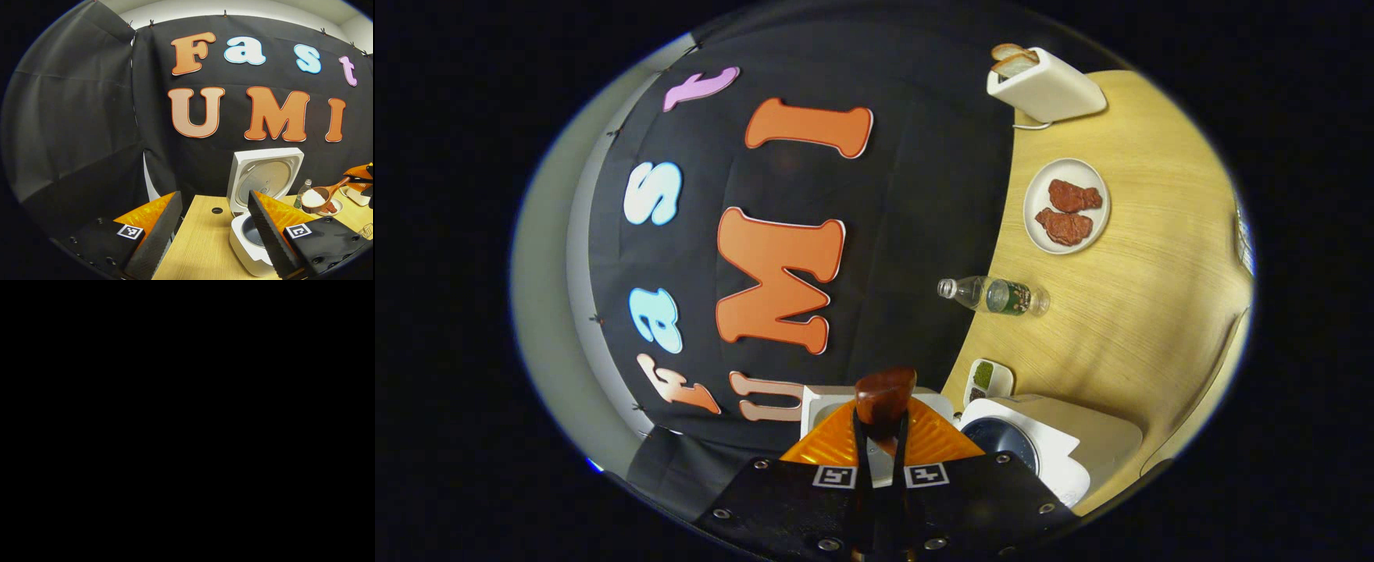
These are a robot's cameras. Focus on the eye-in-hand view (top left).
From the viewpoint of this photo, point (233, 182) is 30.8 cm away.
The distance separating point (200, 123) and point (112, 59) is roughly 63.8 cm.
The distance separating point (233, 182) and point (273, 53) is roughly 73.8 cm.
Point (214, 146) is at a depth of 74.0 cm.
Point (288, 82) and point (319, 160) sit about 54.6 cm from each other.
